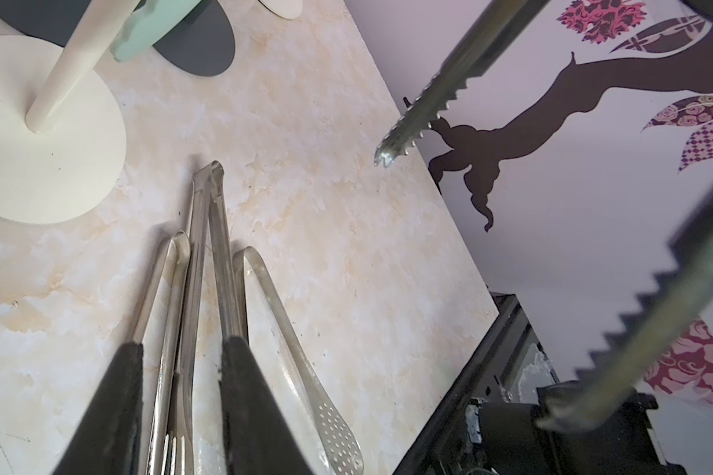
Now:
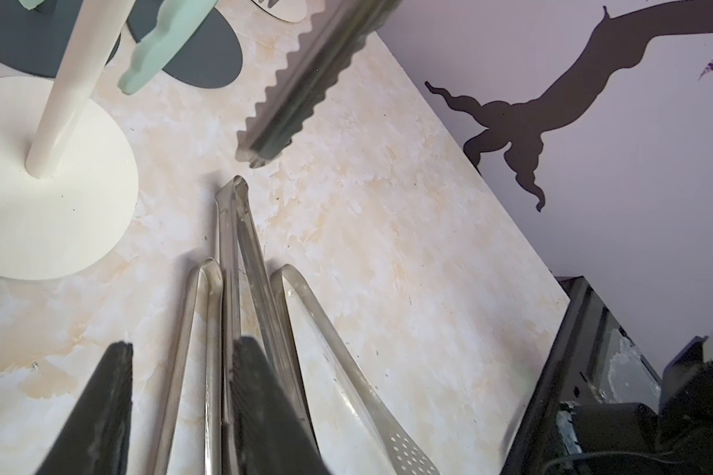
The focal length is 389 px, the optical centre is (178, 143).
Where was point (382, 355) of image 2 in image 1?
[323, 337]
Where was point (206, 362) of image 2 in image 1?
[166, 321]
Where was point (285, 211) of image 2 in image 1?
[254, 199]
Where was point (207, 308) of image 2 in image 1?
[173, 275]
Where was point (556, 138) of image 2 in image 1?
[512, 167]
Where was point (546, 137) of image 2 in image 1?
[503, 164]
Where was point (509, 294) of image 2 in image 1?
[445, 300]
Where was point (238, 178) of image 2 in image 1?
[215, 163]
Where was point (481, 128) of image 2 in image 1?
[447, 148]
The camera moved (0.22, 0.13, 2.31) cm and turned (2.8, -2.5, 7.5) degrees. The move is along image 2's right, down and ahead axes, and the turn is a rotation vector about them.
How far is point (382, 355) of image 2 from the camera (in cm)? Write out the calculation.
In image 1: (323, 337)
Lens distortion: small, but non-square pixels can throw off triangulation
Depth by eye ≈ 32.5 cm
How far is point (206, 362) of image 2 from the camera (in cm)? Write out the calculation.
In image 1: (166, 321)
Lens distortion: small, but non-square pixels can throw off triangulation
Depth by eye ≈ 24.8 cm
